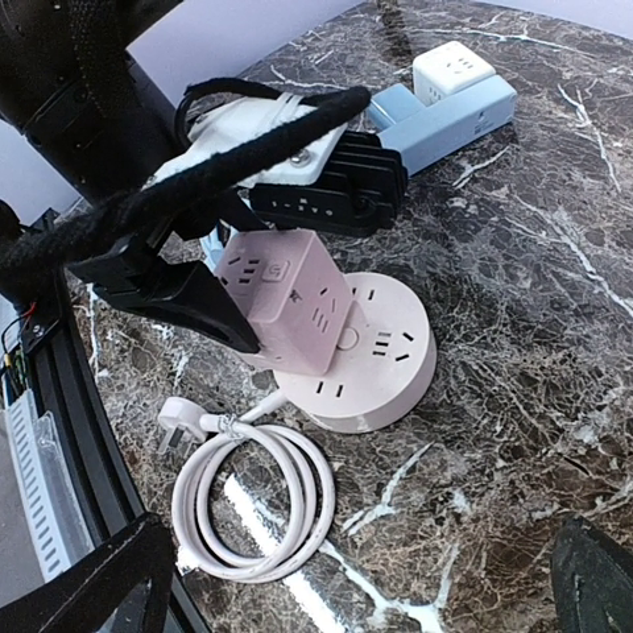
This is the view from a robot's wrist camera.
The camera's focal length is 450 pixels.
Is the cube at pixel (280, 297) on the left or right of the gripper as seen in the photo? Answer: left
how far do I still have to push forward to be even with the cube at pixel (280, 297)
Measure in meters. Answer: 0.136 m
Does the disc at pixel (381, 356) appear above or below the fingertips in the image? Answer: above
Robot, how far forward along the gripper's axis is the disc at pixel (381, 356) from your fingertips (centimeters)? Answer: 16.0 cm
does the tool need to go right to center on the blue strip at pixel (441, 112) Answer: yes
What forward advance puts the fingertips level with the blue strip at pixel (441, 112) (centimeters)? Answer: 32.2 cm
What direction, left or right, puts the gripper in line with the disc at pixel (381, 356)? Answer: right
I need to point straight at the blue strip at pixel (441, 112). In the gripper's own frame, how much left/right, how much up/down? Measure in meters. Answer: right 0.064 m, up 0.092 m
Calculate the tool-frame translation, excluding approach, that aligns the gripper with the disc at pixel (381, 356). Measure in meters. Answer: right 0.010 m, down 0.043 m
